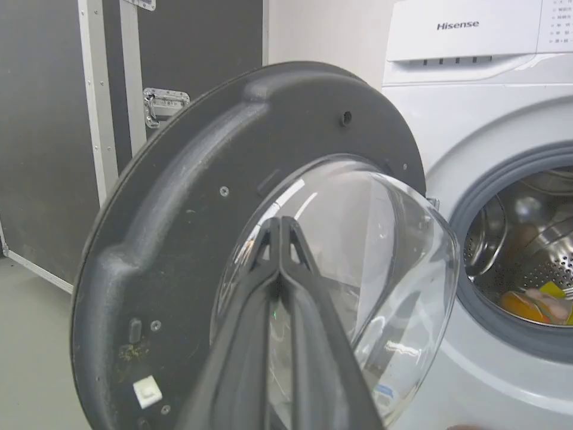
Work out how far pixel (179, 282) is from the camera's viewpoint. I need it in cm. 19.1 centimeters from the camera.
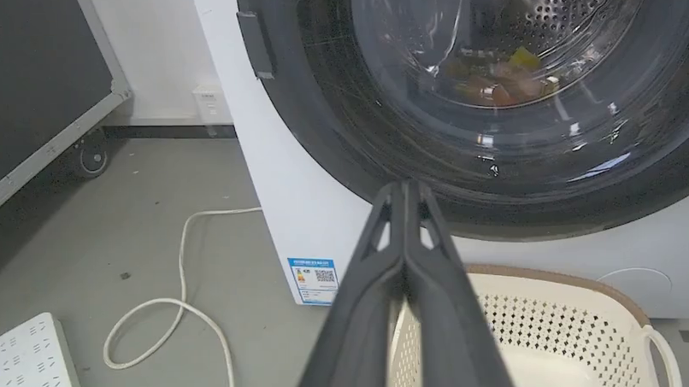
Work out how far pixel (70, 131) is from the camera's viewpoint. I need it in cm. 104.5 centimeters from the camera.
